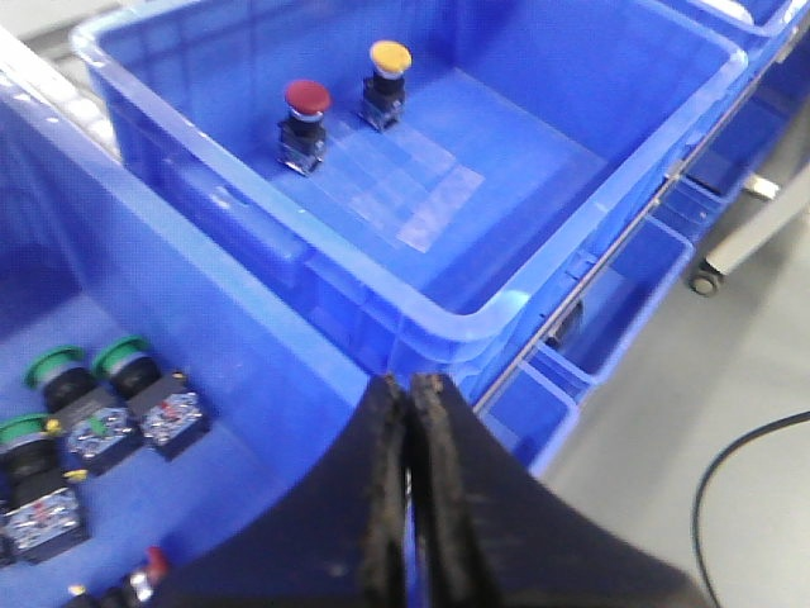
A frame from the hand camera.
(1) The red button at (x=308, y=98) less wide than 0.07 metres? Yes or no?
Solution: Yes.
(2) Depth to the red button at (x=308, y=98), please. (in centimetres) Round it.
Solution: 53 centimetres.
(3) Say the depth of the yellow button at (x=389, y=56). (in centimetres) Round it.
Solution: 58 centimetres.
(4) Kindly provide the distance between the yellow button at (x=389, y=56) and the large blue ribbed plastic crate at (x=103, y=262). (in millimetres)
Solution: 325 millimetres.
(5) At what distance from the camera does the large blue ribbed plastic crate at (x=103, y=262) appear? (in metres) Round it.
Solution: 0.39 metres.
